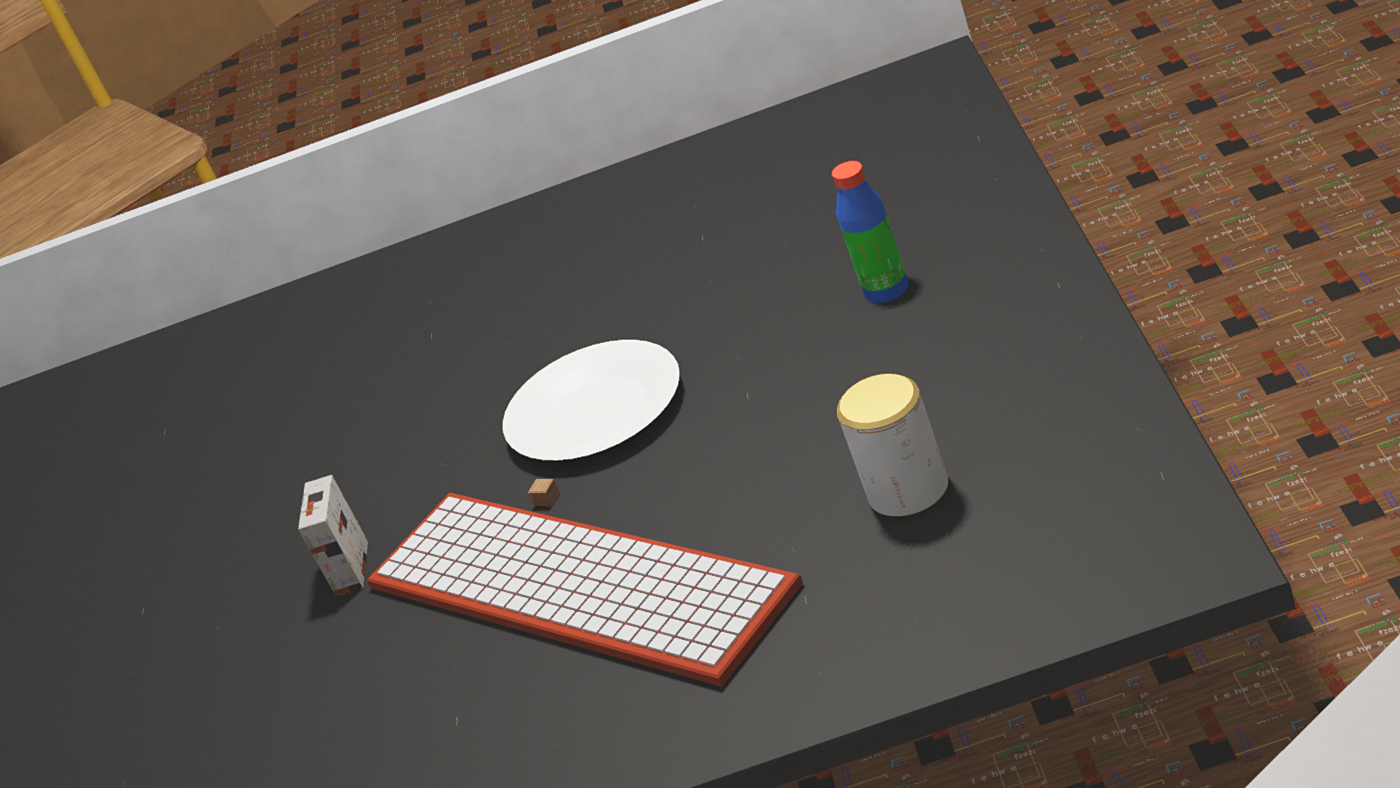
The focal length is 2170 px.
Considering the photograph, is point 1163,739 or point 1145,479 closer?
point 1145,479

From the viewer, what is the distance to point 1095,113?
3869 millimetres

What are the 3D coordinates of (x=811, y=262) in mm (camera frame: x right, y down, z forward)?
(118, -139, 2302)

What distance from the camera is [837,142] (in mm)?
2485

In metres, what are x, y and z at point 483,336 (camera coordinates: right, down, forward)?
(-0.239, -0.063, 2.397)

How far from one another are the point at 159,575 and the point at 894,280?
0.81 meters

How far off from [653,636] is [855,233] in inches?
19.64

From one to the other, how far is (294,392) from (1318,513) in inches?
53.82

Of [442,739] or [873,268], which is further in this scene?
[873,268]

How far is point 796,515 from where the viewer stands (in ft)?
6.48

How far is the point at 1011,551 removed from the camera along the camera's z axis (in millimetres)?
1843

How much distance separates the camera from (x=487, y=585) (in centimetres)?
201.4

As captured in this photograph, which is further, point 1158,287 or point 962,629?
point 1158,287

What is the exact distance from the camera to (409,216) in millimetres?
2692

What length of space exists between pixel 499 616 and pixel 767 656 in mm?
277

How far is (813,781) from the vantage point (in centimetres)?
280.2

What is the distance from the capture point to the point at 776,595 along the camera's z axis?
6.147 ft
